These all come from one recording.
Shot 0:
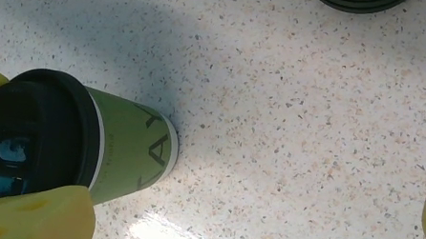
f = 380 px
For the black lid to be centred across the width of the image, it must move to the right.
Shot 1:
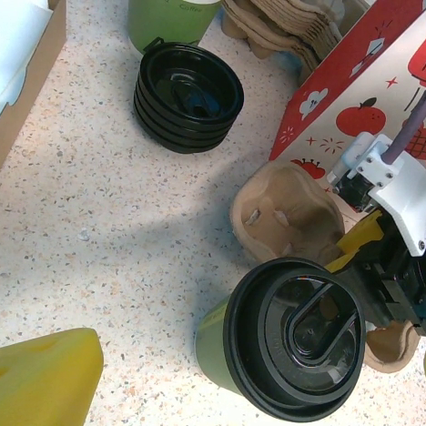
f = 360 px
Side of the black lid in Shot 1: right.
